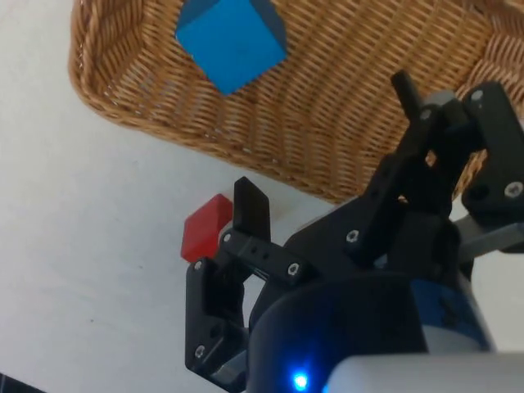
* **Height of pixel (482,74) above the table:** 2 cm
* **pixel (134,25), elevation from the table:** 2 cm
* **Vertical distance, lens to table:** 36 cm
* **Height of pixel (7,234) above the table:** 0 cm
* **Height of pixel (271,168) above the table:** 6 cm
